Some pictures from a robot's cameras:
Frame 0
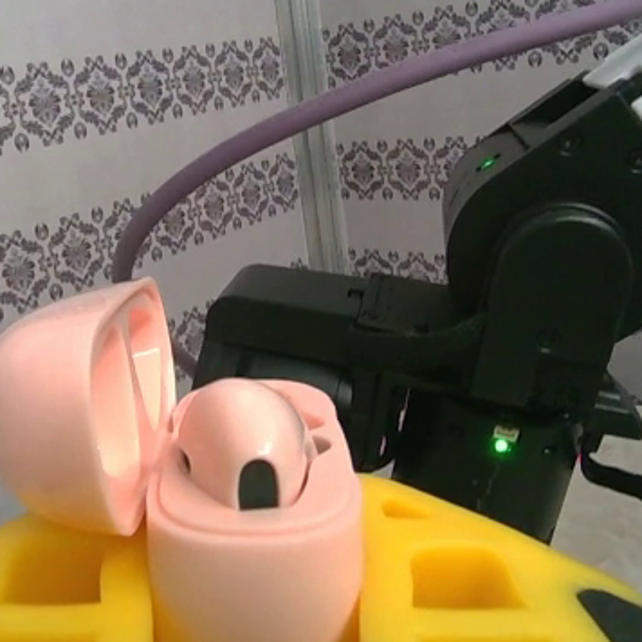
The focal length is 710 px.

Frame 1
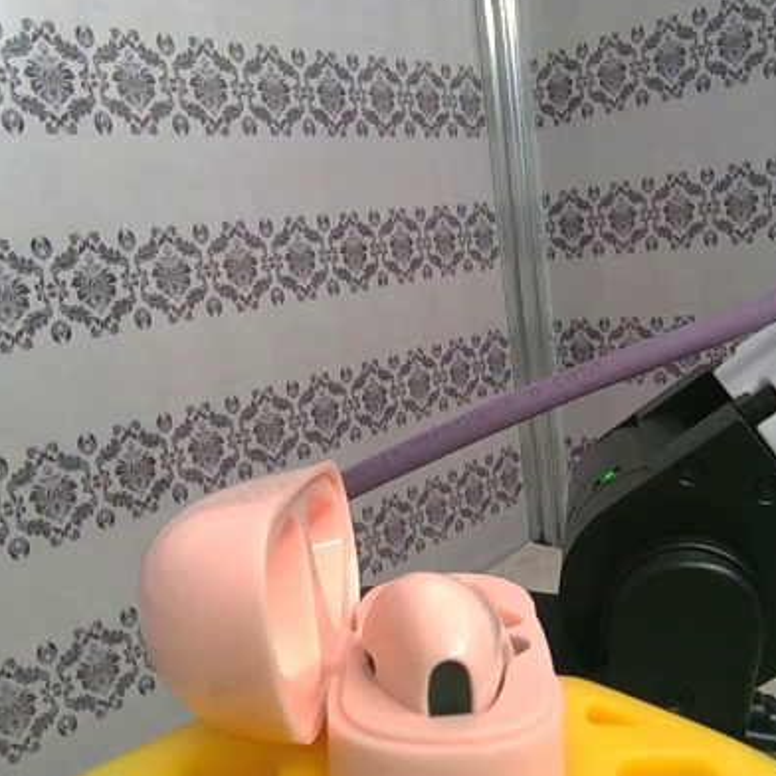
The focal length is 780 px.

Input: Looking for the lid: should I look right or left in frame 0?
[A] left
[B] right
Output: [A]
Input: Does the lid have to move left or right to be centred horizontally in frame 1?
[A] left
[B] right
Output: [B]
